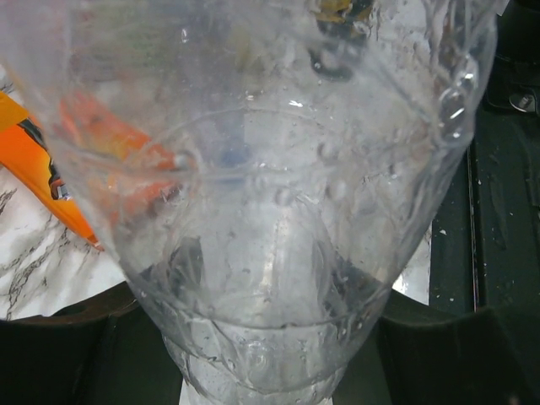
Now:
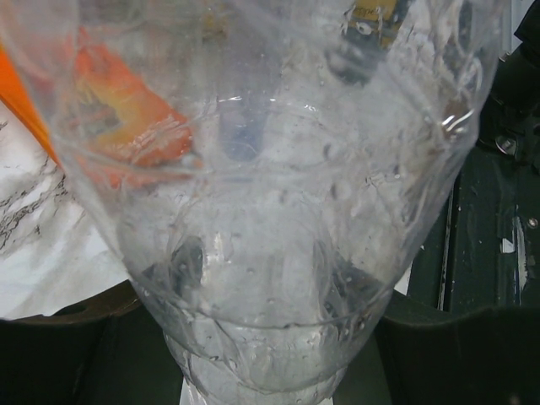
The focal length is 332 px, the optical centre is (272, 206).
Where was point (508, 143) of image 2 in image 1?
[525, 99]
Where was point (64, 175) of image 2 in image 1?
[66, 227]
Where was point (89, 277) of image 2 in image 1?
hidden
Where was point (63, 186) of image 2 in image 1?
[66, 236]
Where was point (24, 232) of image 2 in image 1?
[33, 286]
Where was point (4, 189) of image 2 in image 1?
[15, 249]
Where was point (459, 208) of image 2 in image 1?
[479, 182]
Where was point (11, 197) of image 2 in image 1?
[21, 255]
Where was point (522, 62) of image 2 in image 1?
[521, 10]
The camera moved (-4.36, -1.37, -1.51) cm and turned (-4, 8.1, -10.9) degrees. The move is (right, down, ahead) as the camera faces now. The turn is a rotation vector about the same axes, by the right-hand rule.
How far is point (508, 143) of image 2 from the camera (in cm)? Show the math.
In image 1: (525, 99)
Lens distortion: small
Without the rotation = (525, 99) rotated by (4, -8.1, 10.9) degrees = (478, 127)
Disparity in x = 478 - 508 = -30 px
Pixels from centre = 478 - 272 = 206 px
Depth = (focal length * move right - pixels from centre * move ahead) / disparity = (332 * (-4.36) - 206 * (-1.51)) / (-30) = (-1447.52 - (-311.06)) / (-30) = -1136.46 / (-30) = 37.9 cm
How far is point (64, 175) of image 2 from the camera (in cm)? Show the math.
In image 1: (66, 227)
Lens distortion: small
Without the rotation = (66, 227) rotated by (4, -8.1, 10.9) degrees = (-4, 156)
Disparity in x = -4 - 64 = -68 px
Pixels from centre = -4 - 272 = -276 px
Depth = (focal length * move right - pixels from centre * move ahead) / disparity = (332 * (-4.36) - (-276) * (-1.51)) / (-68) = (-1447.52 - 416.76) / (-68) = -1864.28 / (-68) = 27.4 cm
